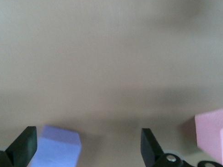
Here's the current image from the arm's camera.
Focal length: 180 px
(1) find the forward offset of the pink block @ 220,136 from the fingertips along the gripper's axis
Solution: 10.3 centimeters
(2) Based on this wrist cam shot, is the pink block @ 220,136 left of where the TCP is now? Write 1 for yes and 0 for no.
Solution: 0
